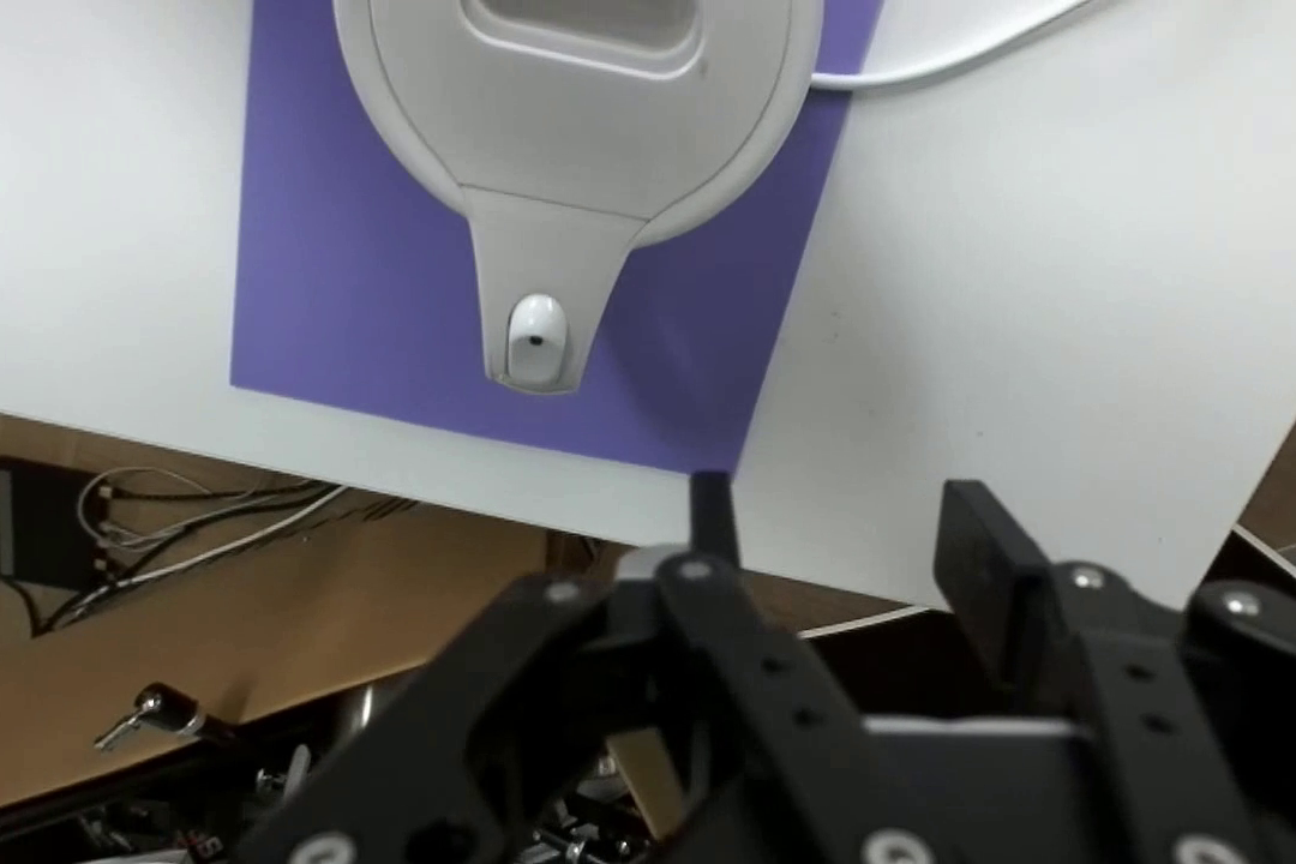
how wide the small white lever switch near [537, 339] is?
=> 1.7 cm
